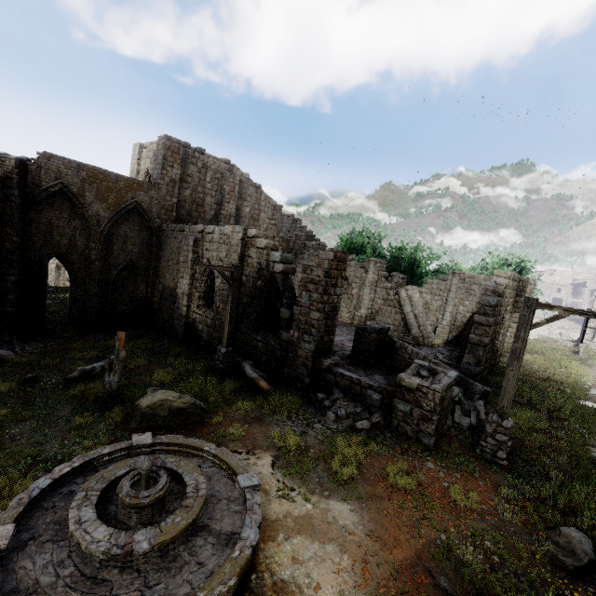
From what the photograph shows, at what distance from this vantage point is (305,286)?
1187cm

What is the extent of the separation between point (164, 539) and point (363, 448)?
555 cm

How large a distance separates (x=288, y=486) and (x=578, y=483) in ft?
24.2

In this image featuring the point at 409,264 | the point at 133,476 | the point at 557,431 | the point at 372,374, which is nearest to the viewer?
the point at 133,476

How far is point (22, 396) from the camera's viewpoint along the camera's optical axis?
948 centimetres

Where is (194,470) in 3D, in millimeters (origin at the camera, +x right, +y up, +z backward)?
(-2027, -3372, -5816)

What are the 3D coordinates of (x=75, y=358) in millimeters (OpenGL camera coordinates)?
(-9928, -2727, -13320)

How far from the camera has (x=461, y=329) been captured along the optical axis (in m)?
25.7

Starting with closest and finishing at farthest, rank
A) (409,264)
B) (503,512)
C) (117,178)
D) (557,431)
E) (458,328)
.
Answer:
(503,512) → (557,431) → (117,178) → (458,328) → (409,264)

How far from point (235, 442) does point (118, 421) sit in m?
3.42

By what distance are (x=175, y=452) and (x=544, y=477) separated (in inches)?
387

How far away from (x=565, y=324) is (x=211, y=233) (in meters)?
67.5

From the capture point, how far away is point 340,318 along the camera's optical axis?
28.4 m

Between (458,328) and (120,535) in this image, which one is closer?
(120,535)

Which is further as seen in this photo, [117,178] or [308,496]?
[117,178]

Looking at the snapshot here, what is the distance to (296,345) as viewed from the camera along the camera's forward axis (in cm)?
1215

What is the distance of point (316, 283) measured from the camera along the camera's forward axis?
37.8 ft

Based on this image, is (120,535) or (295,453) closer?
(120,535)

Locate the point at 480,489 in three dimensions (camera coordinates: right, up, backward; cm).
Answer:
(450, -473, -737)

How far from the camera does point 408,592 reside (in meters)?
4.75

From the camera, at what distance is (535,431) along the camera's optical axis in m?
10.9

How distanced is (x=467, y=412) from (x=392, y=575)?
7677mm

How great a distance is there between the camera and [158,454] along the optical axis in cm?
612
